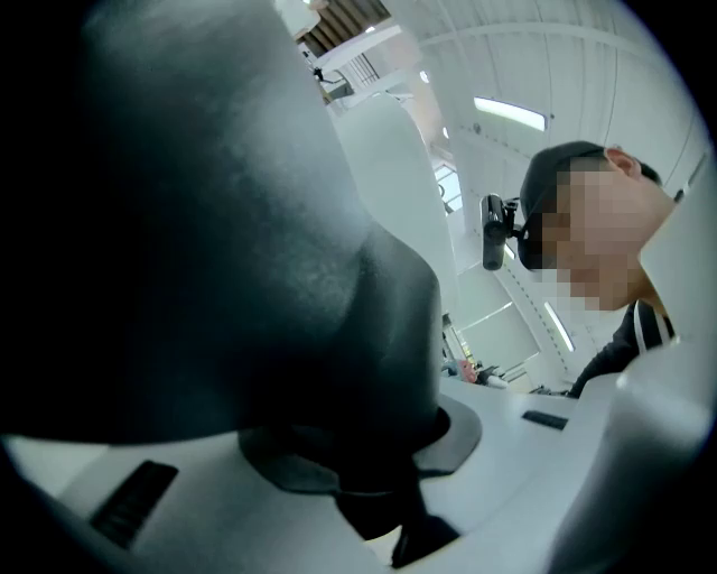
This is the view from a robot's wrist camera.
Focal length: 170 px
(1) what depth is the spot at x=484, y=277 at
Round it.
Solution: The photo places the spot at x=484, y=277 at a depth of 470 cm.
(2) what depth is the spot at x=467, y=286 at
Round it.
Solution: Relative to the camera, the spot at x=467, y=286 sits at a depth of 488 cm.
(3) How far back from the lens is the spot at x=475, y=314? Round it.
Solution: The distance from the camera to the spot at x=475, y=314 comes out to 450 cm.
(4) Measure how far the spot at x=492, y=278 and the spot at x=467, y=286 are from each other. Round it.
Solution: Straight-line distance, the spot at x=492, y=278 to the spot at x=467, y=286: 86 cm.
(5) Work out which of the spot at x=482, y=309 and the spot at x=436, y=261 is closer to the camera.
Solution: Between the spot at x=482, y=309 and the spot at x=436, y=261, the one that comes first in depth is the spot at x=436, y=261.
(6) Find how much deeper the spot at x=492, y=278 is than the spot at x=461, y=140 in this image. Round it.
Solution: The depth offset of the spot at x=492, y=278 relative to the spot at x=461, y=140 is 190 cm.
